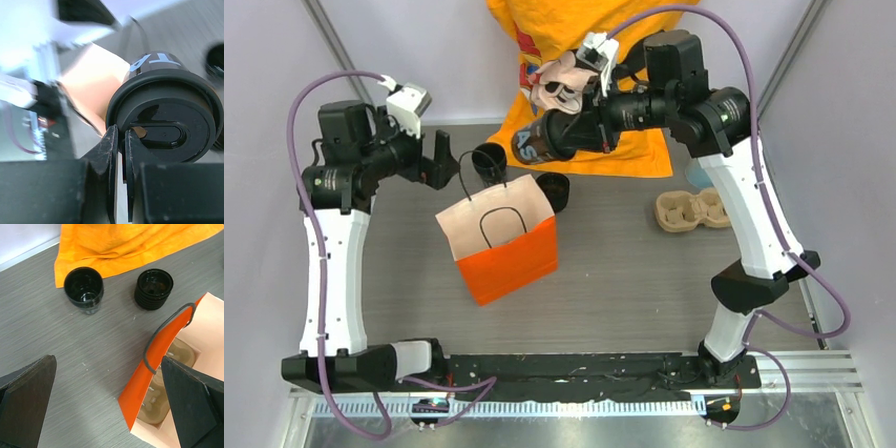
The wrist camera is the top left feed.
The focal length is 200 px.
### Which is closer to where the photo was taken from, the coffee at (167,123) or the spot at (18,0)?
The coffee at (167,123)

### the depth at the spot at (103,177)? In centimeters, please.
Approx. 6.4 cm

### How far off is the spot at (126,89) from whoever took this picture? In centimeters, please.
Approx. 13.7 cm

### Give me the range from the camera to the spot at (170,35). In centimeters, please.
Approx. 66.4 cm

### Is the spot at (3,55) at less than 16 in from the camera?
No

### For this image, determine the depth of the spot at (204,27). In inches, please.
Approx. 25.0 in

